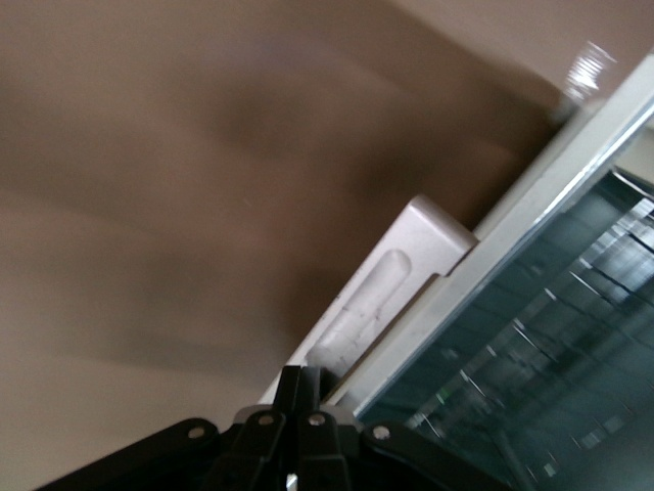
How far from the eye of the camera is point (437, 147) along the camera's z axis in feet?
0.835

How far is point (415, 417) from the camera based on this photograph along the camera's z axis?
330 mm

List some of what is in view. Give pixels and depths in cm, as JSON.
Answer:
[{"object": "silver bar handle", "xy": [379, 298], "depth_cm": 15.2}]

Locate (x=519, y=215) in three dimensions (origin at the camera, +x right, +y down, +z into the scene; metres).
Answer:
(0.069, -0.011, 0.144)

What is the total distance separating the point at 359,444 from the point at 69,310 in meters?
0.250

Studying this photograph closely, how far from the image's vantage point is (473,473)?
0.087 meters

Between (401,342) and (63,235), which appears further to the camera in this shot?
(63,235)

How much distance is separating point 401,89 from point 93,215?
197 millimetres

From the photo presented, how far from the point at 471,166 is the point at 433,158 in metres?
0.030

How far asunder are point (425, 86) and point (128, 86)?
0.534ft

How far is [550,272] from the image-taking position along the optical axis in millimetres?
262

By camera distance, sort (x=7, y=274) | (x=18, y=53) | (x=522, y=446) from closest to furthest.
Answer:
(x=18, y=53)
(x=7, y=274)
(x=522, y=446)

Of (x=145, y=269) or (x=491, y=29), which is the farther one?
(x=145, y=269)

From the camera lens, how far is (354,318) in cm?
15.9

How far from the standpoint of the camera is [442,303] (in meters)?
0.148

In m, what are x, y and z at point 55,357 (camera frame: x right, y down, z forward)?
(-0.204, 0.082, 0.288)

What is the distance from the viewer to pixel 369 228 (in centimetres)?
27.9

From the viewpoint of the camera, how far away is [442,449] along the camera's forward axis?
3.77 inches
